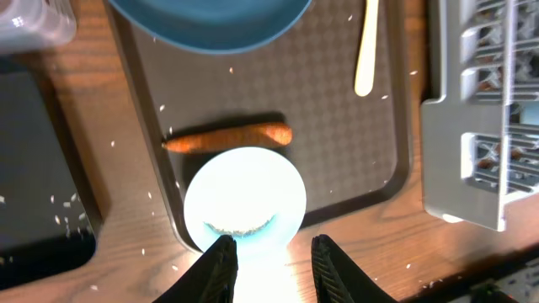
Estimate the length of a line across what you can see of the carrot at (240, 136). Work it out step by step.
Physical size ≈ 13.0 cm
Opposite edges: (164, 142), (292, 133)
Size in pixels = √((292 − 164)² + (142 − 133)²) = 128 px
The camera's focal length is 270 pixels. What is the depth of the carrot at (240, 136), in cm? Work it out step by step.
Depth = focal length × physical size / size in pixels = 270 × 13.0 / 128 = 27.4 cm
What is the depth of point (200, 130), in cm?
28.5
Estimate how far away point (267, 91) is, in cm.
29.6
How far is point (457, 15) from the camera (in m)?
0.283
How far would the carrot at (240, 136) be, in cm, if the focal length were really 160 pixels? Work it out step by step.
Depth = focal length × physical size / size in pixels = 160 × 13.0 / 128 = 16.2 cm
